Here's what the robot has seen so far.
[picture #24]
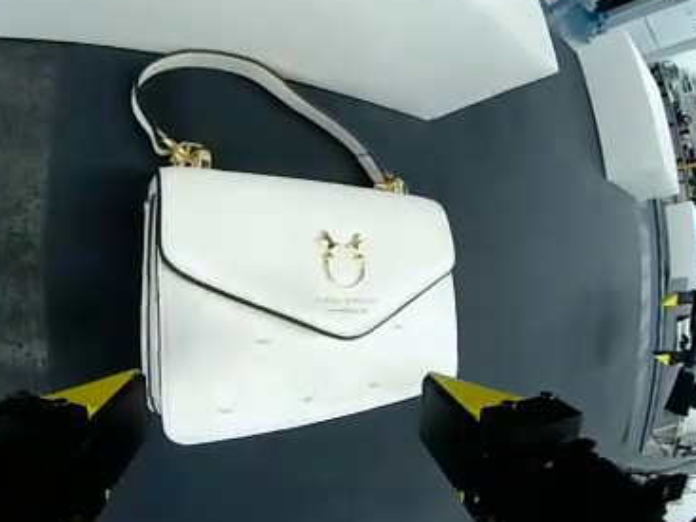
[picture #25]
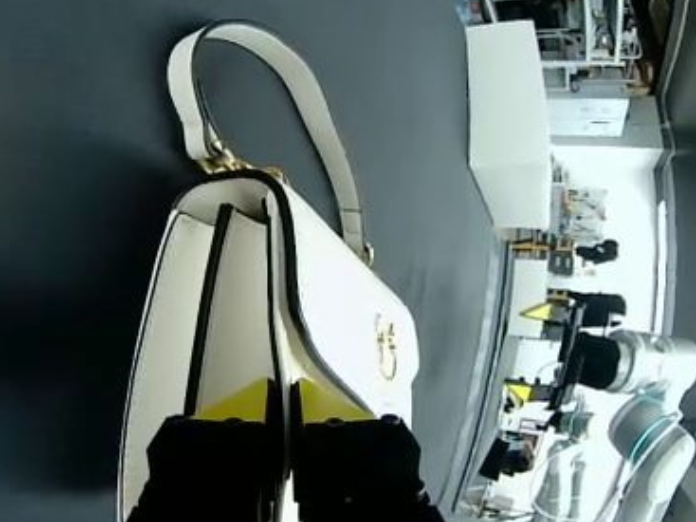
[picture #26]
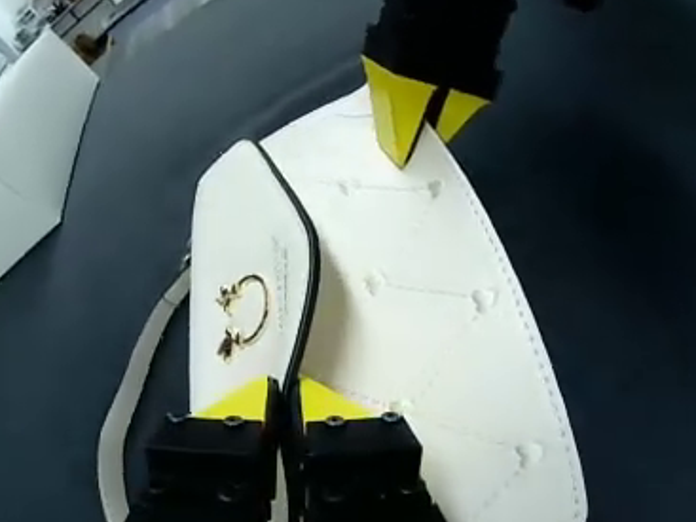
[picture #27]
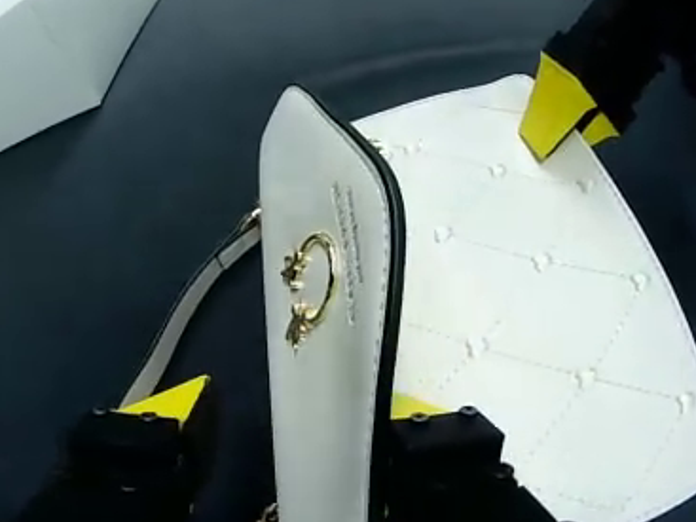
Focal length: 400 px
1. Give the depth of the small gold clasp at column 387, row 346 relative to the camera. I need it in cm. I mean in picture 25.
~18.4 cm
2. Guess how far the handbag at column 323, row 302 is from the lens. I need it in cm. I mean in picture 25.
~13.0 cm
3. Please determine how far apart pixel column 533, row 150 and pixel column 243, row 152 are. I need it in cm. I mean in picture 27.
~18.8 cm
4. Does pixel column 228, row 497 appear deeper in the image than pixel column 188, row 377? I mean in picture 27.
No
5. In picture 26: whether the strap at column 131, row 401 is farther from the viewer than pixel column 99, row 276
No
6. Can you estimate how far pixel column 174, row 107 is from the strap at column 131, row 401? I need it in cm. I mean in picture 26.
~30.7 cm
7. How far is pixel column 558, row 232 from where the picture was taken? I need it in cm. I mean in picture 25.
~486.7 cm
